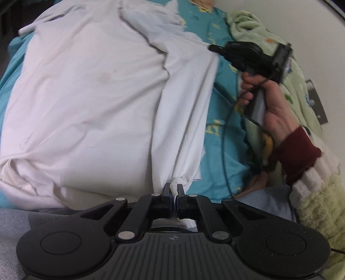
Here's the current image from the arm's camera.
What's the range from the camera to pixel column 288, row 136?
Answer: 9.7 inches
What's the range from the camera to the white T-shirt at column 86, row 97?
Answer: 7.5 inches
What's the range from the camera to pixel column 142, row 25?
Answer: 11.2 inches
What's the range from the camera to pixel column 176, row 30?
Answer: 13.1 inches
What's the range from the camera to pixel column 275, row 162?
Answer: 14.2 inches
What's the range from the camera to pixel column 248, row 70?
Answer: 11.4 inches
